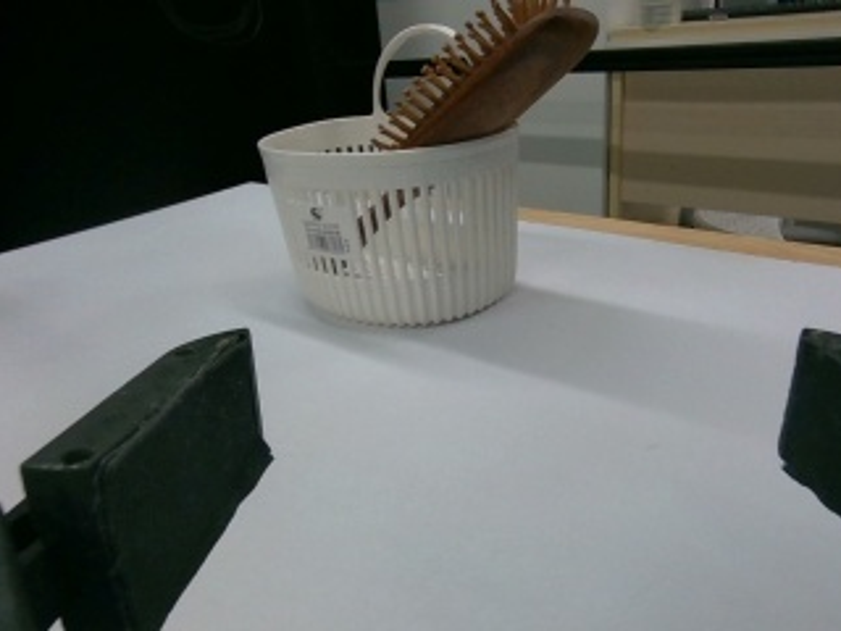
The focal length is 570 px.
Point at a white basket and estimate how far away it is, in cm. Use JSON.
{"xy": [398, 216], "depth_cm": 29.3}
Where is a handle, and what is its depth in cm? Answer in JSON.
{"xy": [427, 30], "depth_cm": 34.7}
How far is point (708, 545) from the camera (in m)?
0.179
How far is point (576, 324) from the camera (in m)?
0.317
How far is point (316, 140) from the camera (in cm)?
39.2
